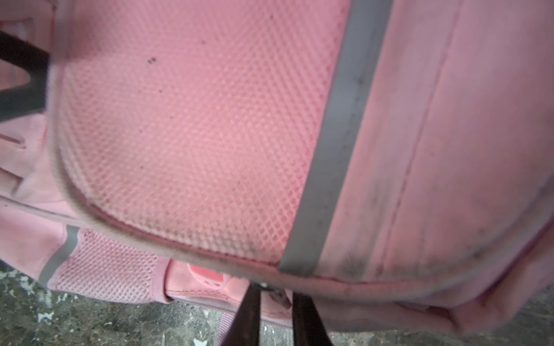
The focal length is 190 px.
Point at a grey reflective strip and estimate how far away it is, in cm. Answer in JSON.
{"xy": [368, 17], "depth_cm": 5.5}
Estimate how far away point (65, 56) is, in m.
0.070
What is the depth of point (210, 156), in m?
0.065
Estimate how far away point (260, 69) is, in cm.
6.2
